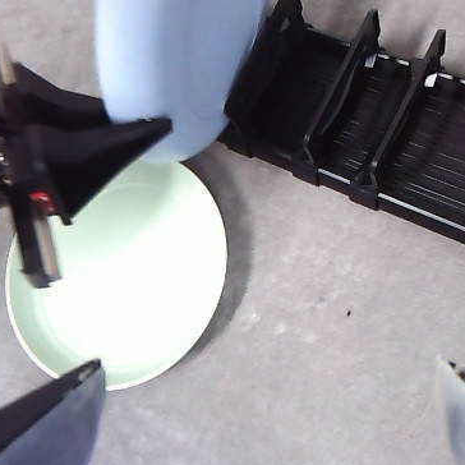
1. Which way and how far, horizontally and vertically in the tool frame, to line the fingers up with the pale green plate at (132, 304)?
left by 124 mm, down by 133 mm
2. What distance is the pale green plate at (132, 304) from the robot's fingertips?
approx 367 mm
